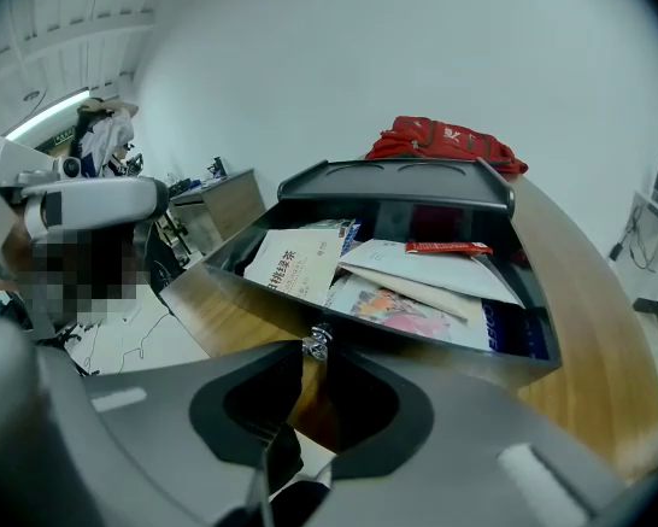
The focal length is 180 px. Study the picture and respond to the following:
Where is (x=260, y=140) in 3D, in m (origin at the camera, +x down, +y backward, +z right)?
(-0.851, -1.059, -0.463)

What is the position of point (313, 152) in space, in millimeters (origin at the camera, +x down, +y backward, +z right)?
(-654, -967, -83)

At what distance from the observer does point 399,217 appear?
0.17 metres

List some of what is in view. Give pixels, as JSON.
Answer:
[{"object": "white booklet", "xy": [292, 264]}]

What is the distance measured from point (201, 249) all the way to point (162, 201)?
194.1 centimetres

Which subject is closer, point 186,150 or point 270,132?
point 270,132

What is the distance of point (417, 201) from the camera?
0.15 meters

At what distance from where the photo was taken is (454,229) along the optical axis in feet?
0.48

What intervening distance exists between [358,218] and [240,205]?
1338mm

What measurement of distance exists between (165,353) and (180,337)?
0.591 feet

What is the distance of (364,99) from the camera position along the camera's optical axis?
66.4 centimetres

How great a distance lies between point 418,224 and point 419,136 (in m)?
0.50

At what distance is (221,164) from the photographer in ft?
4.43

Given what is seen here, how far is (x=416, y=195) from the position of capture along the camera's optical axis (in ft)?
0.48

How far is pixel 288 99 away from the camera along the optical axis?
80.0 cm

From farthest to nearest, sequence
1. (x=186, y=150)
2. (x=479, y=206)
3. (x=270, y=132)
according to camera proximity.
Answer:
1. (x=186, y=150)
2. (x=270, y=132)
3. (x=479, y=206)

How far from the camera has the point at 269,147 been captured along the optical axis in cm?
107.1

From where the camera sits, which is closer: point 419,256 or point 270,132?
point 419,256
